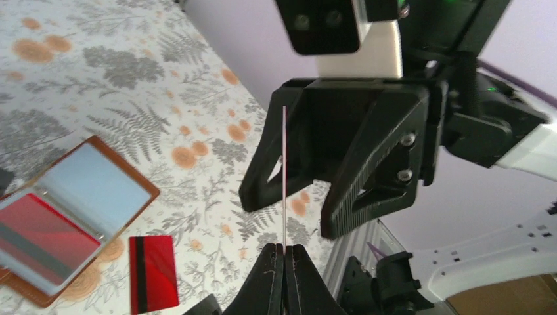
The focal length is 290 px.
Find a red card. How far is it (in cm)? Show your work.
Pixel: (152, 249)
Edge pixels: (130, 276), (175, 273)
Span in pixels = √((175 - 130)² + (276 - 273)²) = 45 px
Physical span ≈ 5.0 cm
Depth = focal length · physical span / span in pixels = 290 · 5.0 / 45 = 32.2 cm
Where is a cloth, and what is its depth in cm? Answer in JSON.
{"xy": [115, 73], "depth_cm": 44.7}
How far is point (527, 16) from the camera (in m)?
0.505
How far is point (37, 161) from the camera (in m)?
0.310
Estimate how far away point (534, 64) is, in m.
0.527
